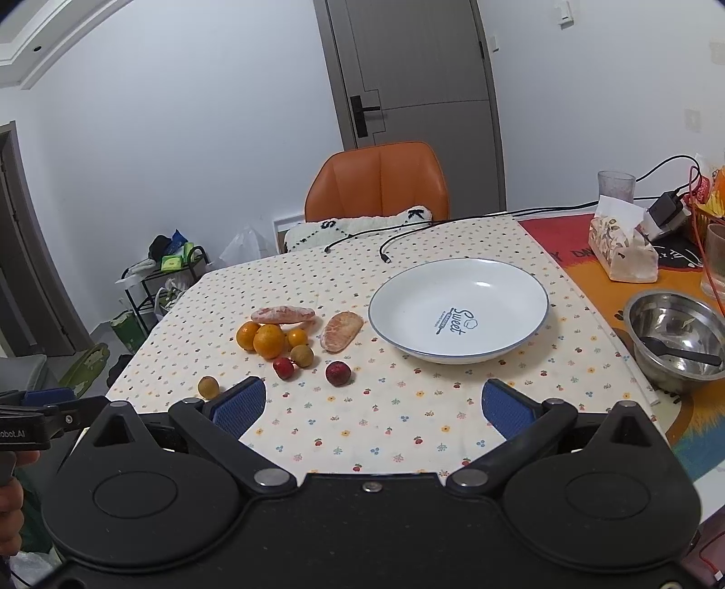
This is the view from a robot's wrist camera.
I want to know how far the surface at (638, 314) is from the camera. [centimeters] 28.5 cm
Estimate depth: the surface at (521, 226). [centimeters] 62.6 cm
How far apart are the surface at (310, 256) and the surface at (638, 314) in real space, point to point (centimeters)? 58.9 cm
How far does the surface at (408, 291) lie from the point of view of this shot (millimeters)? 442 mm
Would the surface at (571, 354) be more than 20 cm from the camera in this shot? Yes
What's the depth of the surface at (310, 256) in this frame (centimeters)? 68.7 cm
